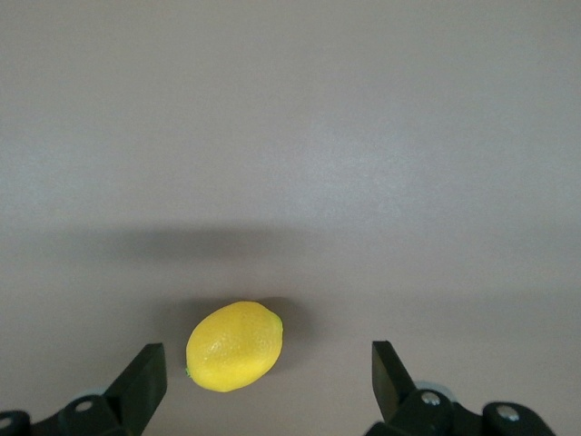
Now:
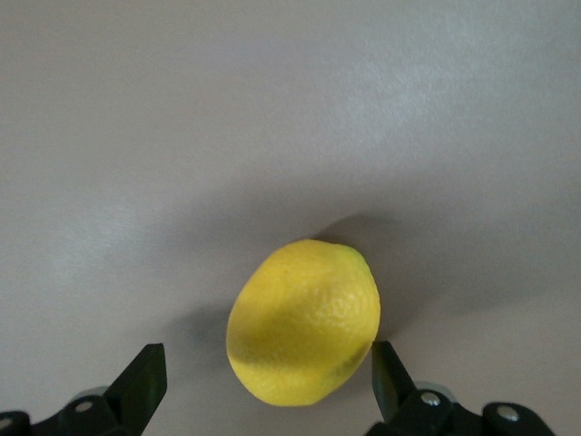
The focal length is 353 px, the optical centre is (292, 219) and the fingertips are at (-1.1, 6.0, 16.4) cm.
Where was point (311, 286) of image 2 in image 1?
[254, 330]
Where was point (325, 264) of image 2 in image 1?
[264, 321]
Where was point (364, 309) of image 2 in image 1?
[273, 350]
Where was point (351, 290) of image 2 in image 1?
[272, 339]
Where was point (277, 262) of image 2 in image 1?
[239, 310]
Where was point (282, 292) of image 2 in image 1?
[238, 327]
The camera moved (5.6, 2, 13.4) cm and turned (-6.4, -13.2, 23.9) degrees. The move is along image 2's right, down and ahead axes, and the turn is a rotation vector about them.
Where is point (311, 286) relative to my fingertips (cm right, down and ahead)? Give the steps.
Same point in image 1: (254, 330)
Lens distortion: small
With the camera's turn undone = (254, 330) rotated by (6.4, 13.2, -23.9) degrees = (373, 279)
Disparity in x = 373 - 311 = 62 px
Pixels from centre = 373 - 292 = 81 px
Depth = (focal length * move right - pixels from centre * move ahead) / disparity = (353 * 5.6 - 81 * 13.4) / 62 = (1976.8 - 1085.4) / 62 = 891.4 / 62 = 14.4 cm
Right of the camera = (x - centre x) * depth / focal length = (311 - 292) * 14.4 / 353 = 0.8 cm
Down from the camera = (y - centre y) * depth / focal length = (286 - 219) * 14.4 / 353 = 2.7 cm
From the fingertips = (right, down, depth) - fingertips = (0.8, 2.7, 14.4) - (-1.1, 6.0, 16.4) = (1.9, -3.3, -2.0) cm
Between the fingers? no
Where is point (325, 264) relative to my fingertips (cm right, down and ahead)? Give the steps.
Same point in image 1: (264, 321)
Lens distortion: small
With the camera's turn undone = (264, 321) rotated by (6.4, 13.2, -23.9) degrees = (379, 268)
Disparity in x = 379 - 325 = 54 px
Pixels from centre = 379 - 292 = 87 px
Depth = (focal length * move right - pixels from centre * move ahead) / disparity = (353 * 5.6 - 87 * 13.4) / 54 = (1976.8 - 1165.8) / 54 = 811 / 54 = 15.0 cm
Right of the camera = (x - centre x) * depth / focal length = (325 - 292) * 15.0 / 353 = 1.4 cm
Down from the camera = (y - centre y) * depth / focal length = (264 - 219) * 15.0 / 353 = 1.9 cm
From the fingertips = (right, down, depth) - fingertips = (1.4, 1.9, 15.0) - (-1.1, 6.0, 16.4) = (2.5, -4.1, -1.4) cm
Between the fingers? no
